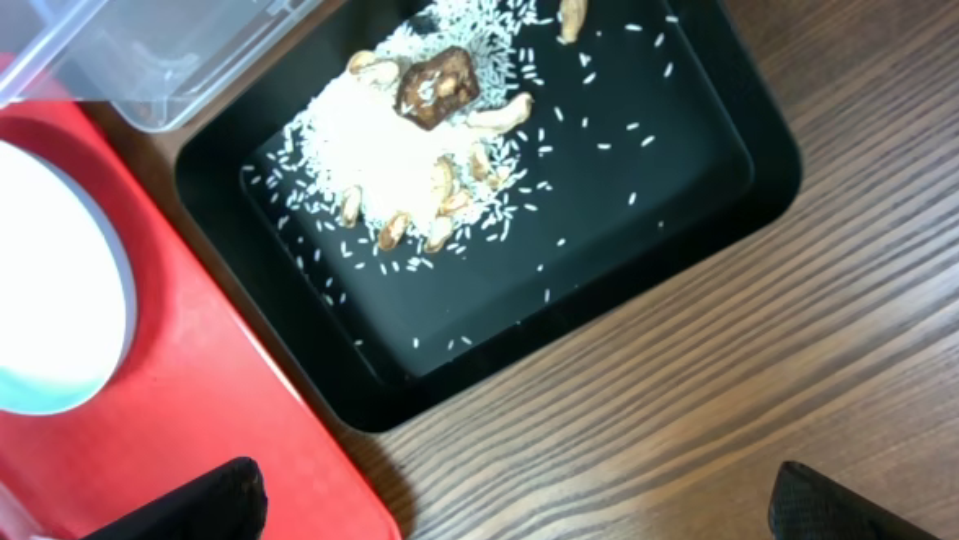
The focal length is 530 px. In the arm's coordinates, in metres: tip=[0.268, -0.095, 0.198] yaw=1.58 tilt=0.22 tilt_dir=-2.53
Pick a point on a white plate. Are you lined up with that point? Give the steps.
White plate: at (67, 279)
Going straight down, the gripper lands at: (565, 265)
Gap right in the image ≈ -0.325 m
Gap up in the image ≈ -0.022 m
Image right, in the arm's axes = (cos(yaw), sin(yaw)) = (cos(1.58), sin(1.58)) = (-0.009, 1.000)
Image up, in the arm's axes = (-sin(yaw), cos(yaw)) = (-1.000, -0.009)
Move = gap right × image right + gap up × image up = -0.325 × (-0.009, 1.000) + (-0.022) × (-1.000, -0.009) = (0.025, -0.325) m
Target = tip + move = (0.268, -0.095) + (0.025, -0.325) = (0.293, -0.420) m
Distance to move = √(0.025² + (-0.325)²) = 0.326 m
Lined up (within 0.02 m)? 0.326 ≥ 0.02, so no
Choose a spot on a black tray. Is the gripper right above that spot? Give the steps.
Black tray: at (711, 178)
Going straight down, the gripper lands at: (565, 265)
Gap right in the image ≈ 0.073 m
Gap up in the image ≈ 0.048 m
Image right, in the arm's axes = (cos(yaw), sin(yaw)) = (cos(1.58), sin(1.58)) = (-0.009, 1.000)
Image up, in the arm's axes = (-sin(yaw), cos(yaw)) = (-1.000, -0.009)
Move = gap right × image right + gap up × image up = 0.073 × (-0.009, 1.000) + 0.048 × (-1.000, -0.009) = (-0.049, 0.073) m
Target = tip + move = (0.268, -0.095) + (-0.049, 0.073) = (0.219, -0.022) m
Distance to move = √((-0.049)² + 0.073²) = 0.088 m
Lined up (within 0.02 m)? 0.088 ≥ 0.02, so no
